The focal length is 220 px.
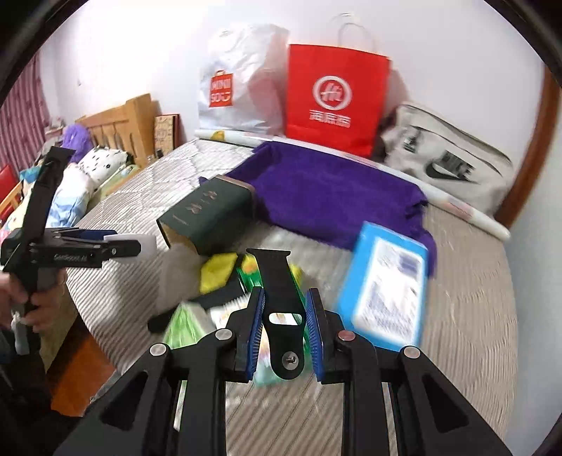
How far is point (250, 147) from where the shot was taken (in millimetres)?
512

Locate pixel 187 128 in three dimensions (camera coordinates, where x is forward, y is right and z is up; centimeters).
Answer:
(77.0, -42.3, 47.3)

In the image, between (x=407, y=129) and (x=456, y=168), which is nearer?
(x=456, y=168)

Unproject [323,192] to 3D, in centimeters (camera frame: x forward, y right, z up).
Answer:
(38.2, 6.8, 8.4)

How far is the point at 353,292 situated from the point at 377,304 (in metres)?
0.025

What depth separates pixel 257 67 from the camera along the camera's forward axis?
387 mm

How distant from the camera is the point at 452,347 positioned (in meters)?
0.193

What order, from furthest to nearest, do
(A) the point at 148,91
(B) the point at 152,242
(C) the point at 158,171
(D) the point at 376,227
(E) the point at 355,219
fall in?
1. (A) the point at 148,91
2. (C) the point at 158,171
3. (E) the point at 355,219
4. (D) the point at 376,227
5. (B) the point at 152,242

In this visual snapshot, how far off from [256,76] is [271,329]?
52.8cm

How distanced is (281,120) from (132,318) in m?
0.550

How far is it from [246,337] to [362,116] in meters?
0.496

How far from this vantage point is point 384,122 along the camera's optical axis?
46.0 cm

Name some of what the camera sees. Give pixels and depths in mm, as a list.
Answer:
- blue tissue pack (386, 284): 192 mm
- black watch strap (281, 309): 111 mm
- purple towel (323, 196): 373 mm

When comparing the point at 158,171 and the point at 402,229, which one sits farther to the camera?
the point at 158,171

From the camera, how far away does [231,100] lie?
44.2cm

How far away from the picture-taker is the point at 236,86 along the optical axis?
0.415 metres

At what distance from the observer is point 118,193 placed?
383 millimetres

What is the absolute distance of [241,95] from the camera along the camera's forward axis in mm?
428
